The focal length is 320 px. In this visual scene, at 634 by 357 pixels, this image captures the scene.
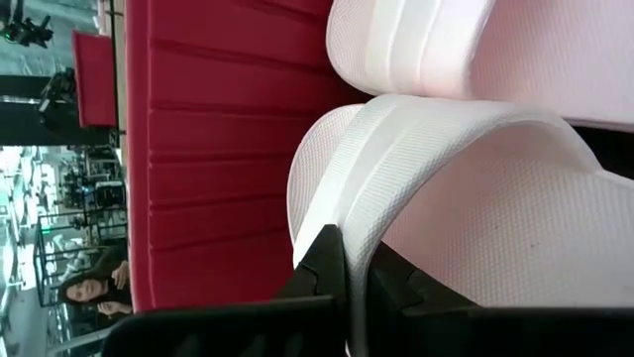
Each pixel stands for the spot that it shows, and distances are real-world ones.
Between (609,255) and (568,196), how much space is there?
25 mm

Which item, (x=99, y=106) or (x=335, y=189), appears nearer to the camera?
(x=335, y=189)

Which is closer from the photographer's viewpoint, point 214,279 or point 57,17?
point 214,279

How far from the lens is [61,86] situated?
221.2cm

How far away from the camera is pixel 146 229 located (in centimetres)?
20.1

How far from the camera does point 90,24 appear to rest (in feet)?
7.735

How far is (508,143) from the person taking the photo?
0.117 meters

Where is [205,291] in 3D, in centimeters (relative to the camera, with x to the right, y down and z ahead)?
(-8.4, 8.1, 23.5)

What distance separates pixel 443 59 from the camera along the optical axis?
137 millimetres

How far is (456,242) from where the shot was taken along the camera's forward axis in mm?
138

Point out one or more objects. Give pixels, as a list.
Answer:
- pink slide (349, 260)

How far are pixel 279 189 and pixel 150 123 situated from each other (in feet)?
0.335

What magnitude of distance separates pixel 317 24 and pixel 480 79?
0.128 meters

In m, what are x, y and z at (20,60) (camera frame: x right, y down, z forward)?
(-2.115, -0.851, 2.248)

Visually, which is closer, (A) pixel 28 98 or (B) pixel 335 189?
(B) pixel 335 189

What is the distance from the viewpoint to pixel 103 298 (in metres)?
2.058

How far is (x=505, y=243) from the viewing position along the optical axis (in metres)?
0.131

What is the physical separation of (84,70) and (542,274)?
242.7cm
